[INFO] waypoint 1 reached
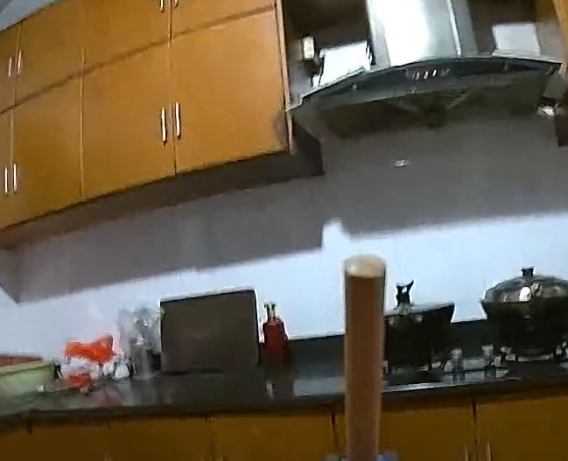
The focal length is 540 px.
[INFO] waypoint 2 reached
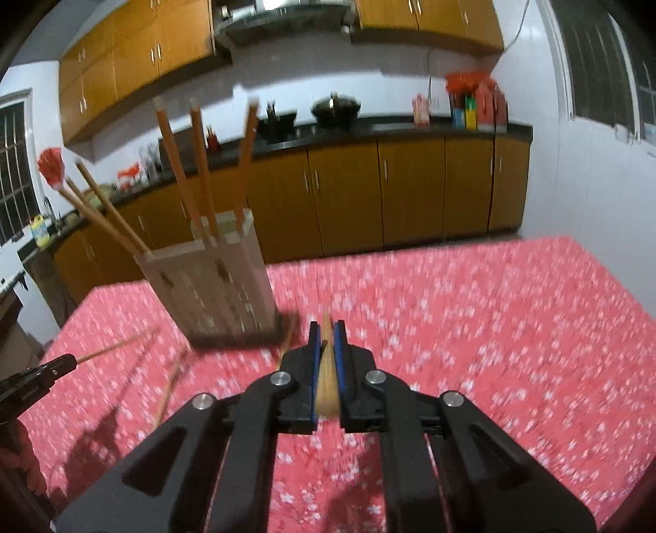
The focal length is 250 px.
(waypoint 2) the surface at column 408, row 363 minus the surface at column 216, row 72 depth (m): -1.08
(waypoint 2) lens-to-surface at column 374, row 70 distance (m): 1.40
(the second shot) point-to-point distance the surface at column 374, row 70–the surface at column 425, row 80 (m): 0.41
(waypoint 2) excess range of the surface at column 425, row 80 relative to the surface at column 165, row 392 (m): 1.21
